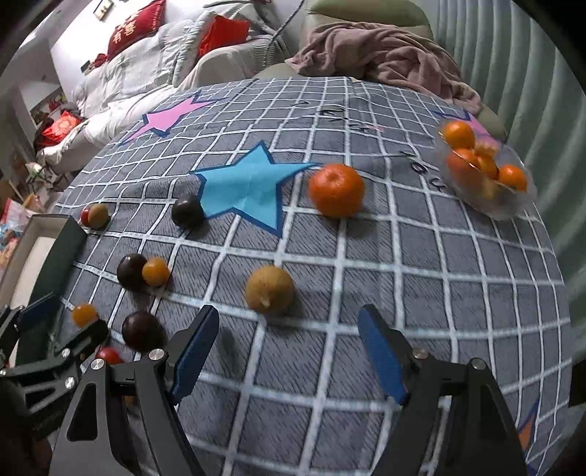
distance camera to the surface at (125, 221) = 19 cm.
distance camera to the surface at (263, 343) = 12 cm.
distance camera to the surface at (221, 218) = 17 cm.
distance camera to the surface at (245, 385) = 10 cm.
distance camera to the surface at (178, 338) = 8 cm.
